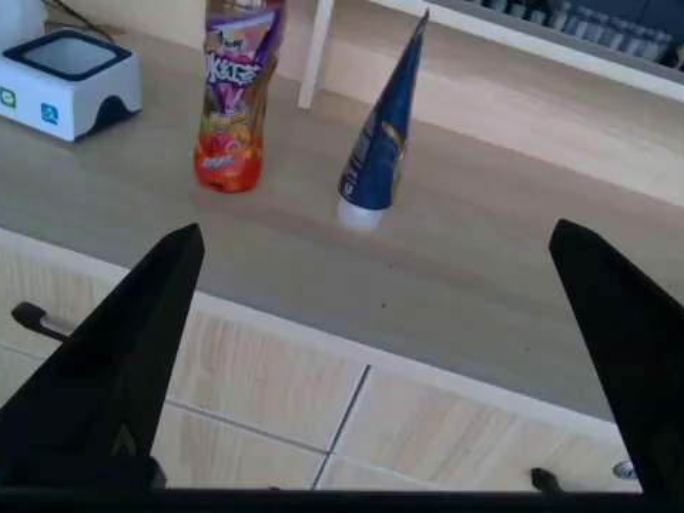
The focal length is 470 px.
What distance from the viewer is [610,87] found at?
26.45 inches

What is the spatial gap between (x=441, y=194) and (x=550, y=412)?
284 millimetres

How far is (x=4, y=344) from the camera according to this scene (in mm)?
435

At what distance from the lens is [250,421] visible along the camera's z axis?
0.43 metres

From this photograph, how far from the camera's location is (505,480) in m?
0.44

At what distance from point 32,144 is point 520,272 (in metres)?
0.51

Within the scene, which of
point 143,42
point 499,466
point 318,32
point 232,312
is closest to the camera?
point 232,312

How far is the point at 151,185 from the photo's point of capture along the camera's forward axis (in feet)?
1.47

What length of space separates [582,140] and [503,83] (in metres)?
0.16

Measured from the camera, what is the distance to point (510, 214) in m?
0.57

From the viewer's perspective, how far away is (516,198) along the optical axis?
1.986 ft

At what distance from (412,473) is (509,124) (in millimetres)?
539

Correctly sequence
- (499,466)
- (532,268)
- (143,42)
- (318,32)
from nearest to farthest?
1. (499,466)
2. (532,268)
3. (318,32)
4. (143,42)

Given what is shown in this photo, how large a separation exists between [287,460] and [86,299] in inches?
9.68

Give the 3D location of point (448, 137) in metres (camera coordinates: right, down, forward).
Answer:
(0.162, -0.181, 0.706)

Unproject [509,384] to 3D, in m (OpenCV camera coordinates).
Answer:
(0.135, 0.103, 0.373)

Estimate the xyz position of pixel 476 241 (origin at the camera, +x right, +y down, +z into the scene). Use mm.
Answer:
(148, -16, 509)

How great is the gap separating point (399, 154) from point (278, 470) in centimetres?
34.2

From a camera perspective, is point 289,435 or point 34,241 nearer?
point 34,241

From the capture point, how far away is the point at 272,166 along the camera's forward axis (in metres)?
0.53

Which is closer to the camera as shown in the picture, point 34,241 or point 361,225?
point 34,241

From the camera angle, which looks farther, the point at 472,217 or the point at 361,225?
the point at 472,217

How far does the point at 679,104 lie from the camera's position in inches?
26.38
